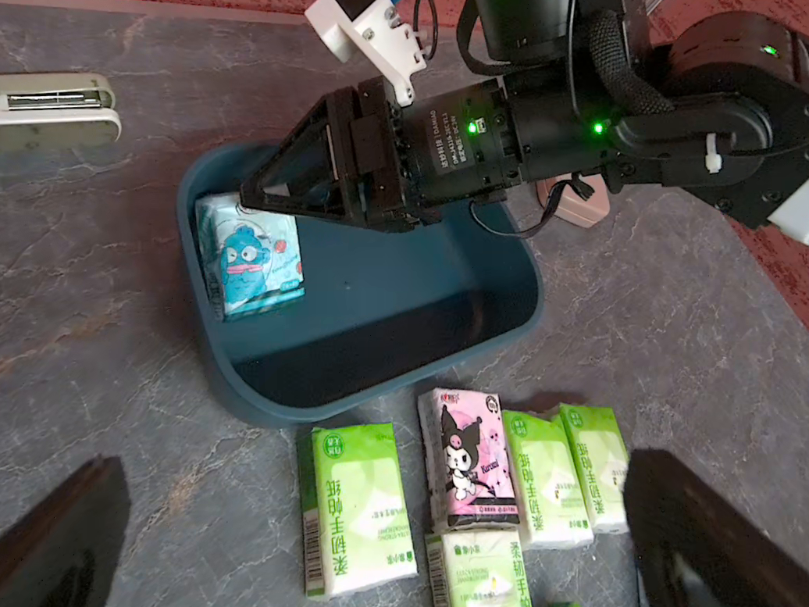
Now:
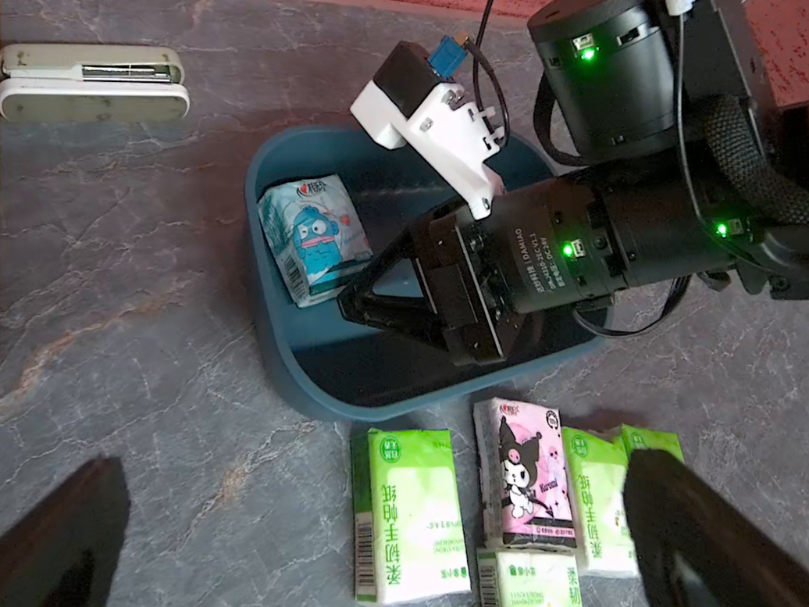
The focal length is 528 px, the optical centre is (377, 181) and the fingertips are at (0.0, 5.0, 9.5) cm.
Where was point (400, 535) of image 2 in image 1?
[345, 526]
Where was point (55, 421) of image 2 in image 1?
out of view
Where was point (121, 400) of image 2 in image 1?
[60, 423]
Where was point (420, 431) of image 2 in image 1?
[363, 426]
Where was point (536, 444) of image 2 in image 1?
[477, 429]
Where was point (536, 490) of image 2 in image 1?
[478, 472]
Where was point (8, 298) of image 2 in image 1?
out of view
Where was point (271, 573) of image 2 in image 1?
[220, 579]
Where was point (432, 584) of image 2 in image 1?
[378, 570]
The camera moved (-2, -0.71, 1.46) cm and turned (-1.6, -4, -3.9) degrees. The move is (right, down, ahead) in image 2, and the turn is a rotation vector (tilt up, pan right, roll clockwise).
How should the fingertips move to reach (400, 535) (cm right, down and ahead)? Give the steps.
Match in image 1: (345, 526)
Lens distortion: small
Corrected for the turn = (345, 526) rotated by (1.6, 4, 3.9) degrees = (360, 503)
Shift in x = 360 - 400 = -40 px
Pixels from centre = 360 - 377 = -17 px
Depth = (focal length * move right - pixels from centre * move ahead) / shift = (528 * (-2) - (-17) * 1.46) / (-40) = (-1056 - (-24.82)) / (-40) = -1031.18 / (-40) = 25.8 cm
Right of the camera: about 1.1 cm
Down from the camera: about 16.2 cm
From the fingertips = (right, down, depth) - fingertips = (1.1, 16.2, 25.8) - (0.0, 5.0, 9.5) = (1.1, 11.2, 16.3) cm
Between the fingers? no
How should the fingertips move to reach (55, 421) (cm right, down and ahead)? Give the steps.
Match in image 1: out of view, so can't triangulate
Depth by eye: about 25.3 cm
Right of the camera: about -15.5 cm
Down from the camera: about 10.8 cm
From the fingertips = (right, down, depth) - fingertips = (-15.5, 10.8, 25.3) - (0.0, 5.0, 9.5) = (-15.5, 5.8, 15.8) cm
Between the fingers? no
